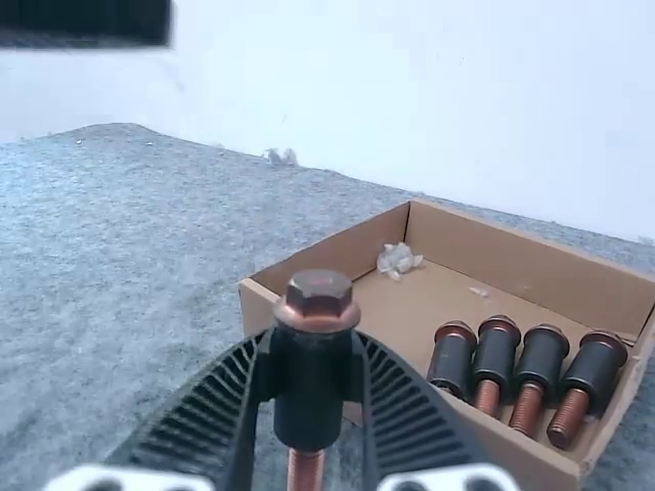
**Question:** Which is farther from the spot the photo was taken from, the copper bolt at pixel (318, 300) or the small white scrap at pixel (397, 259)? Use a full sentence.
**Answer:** Ranking the copper bolt at pixel (318, 300) and the small white scrap at pixel (397, 259) by depth, the farther comes out as the small white scrap.

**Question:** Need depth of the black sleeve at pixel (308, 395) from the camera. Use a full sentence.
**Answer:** From where the picture was taken, the black sleeve at pixel (308, 395) is about 116 millimetres away.

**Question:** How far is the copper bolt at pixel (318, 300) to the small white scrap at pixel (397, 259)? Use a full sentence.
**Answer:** Between the copper bolt at pixel (318, 300) and the small white scrap at pixel (397, 259), the distance is 212 millimetres.

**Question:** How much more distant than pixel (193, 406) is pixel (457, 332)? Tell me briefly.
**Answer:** The extra depth of pixel (457, 332) over pixel (193, 406) is 138 millimetres.

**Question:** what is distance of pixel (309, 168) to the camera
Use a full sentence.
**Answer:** In this image, the depth of pixel (309, 168) is roughly 525 millimetres.

